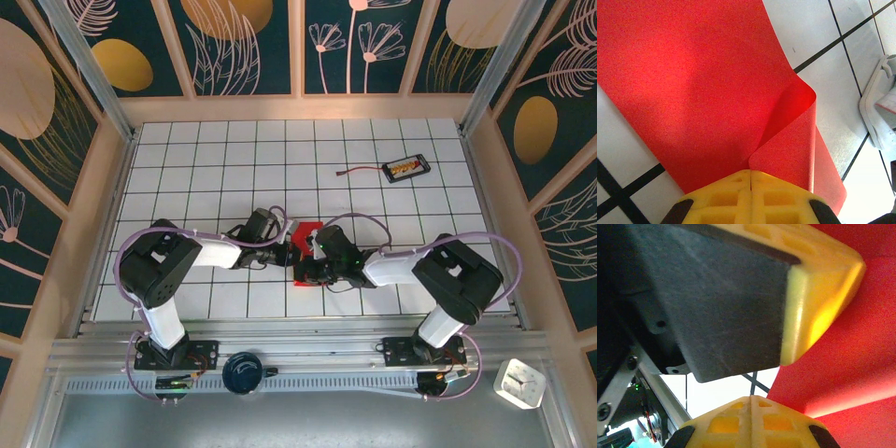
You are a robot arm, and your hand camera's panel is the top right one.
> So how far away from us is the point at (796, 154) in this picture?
10.4 centimeters
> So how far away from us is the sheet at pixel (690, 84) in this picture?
8.4 centimeters
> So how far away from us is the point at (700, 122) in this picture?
8.5 centimeters
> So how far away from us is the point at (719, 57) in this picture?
9.3 centimeters
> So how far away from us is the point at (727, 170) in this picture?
9.1 centimeters
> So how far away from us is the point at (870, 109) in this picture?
17.0 centimeters
